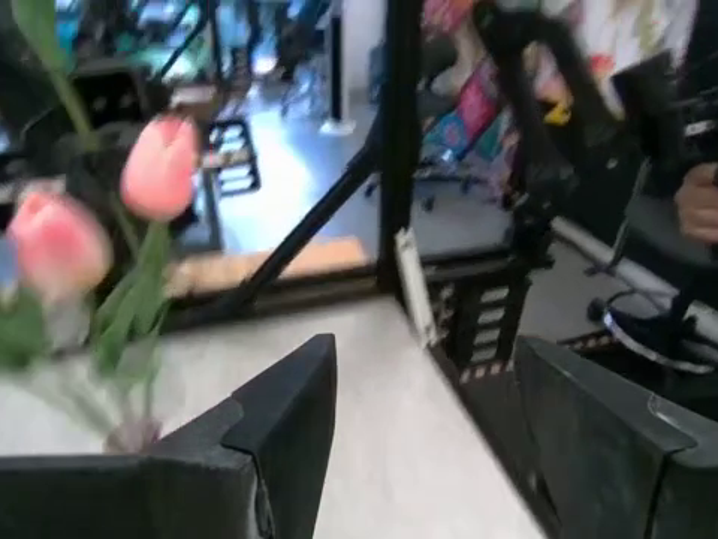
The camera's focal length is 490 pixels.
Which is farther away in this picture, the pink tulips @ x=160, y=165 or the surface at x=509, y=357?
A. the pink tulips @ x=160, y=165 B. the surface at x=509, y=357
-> B
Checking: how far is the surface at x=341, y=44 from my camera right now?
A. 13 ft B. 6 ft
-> A
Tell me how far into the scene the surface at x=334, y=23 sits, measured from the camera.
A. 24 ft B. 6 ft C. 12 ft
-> C
